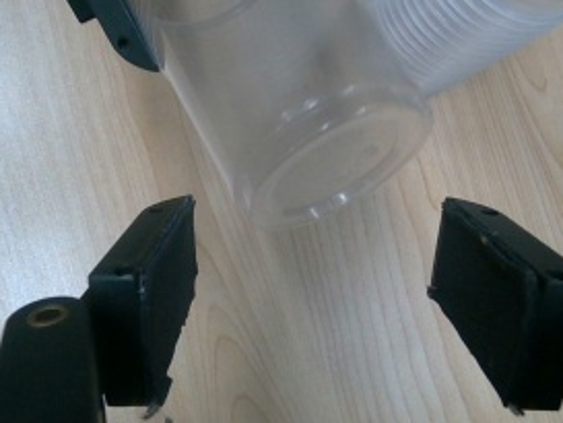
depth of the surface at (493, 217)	9.2 centimetres
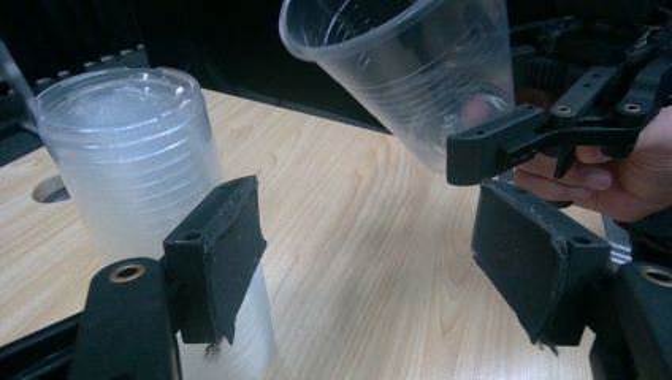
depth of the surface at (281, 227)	31.5 centimetres
